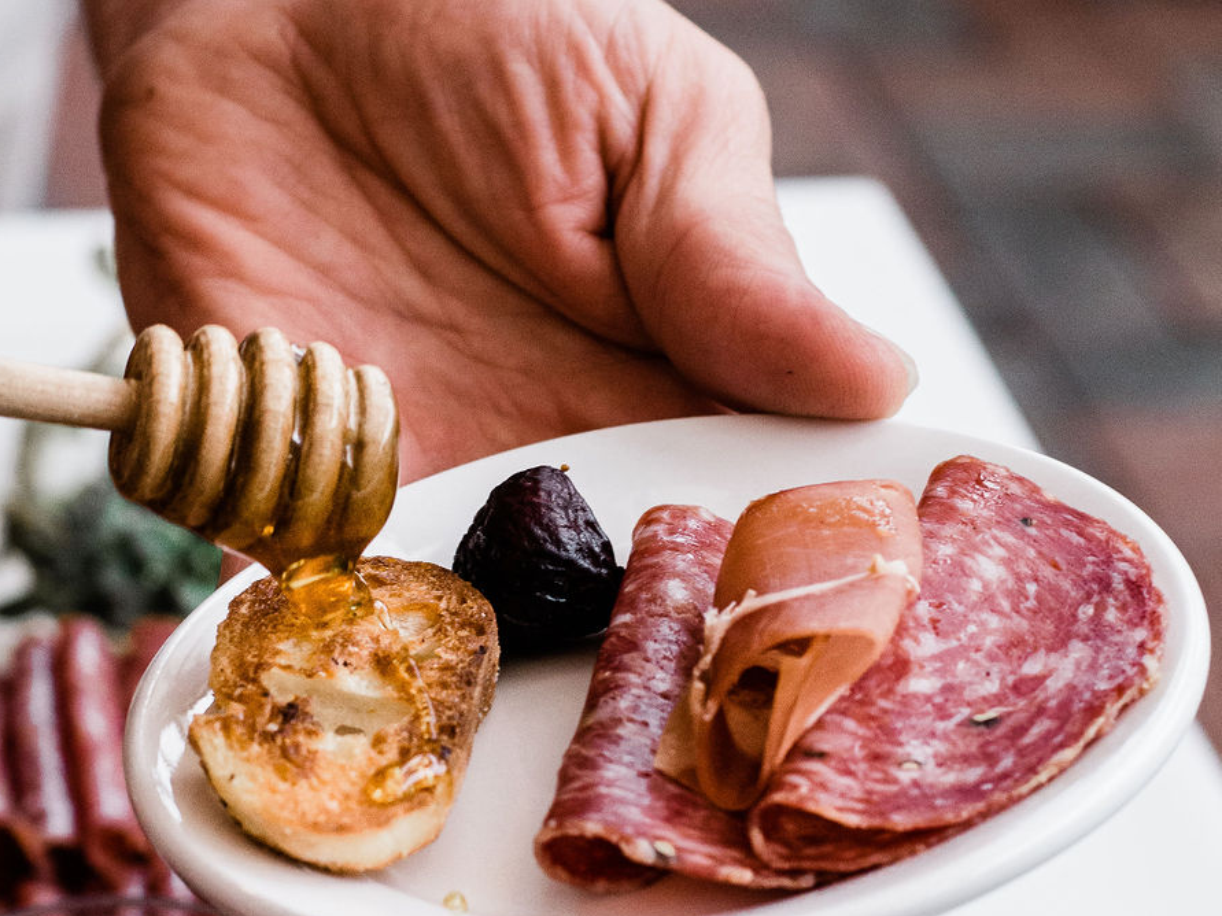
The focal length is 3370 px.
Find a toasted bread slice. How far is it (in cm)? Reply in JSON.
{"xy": [349, 710], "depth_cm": 51.7}
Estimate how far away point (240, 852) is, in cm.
49.1
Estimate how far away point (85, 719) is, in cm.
74.2
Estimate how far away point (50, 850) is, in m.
0.715
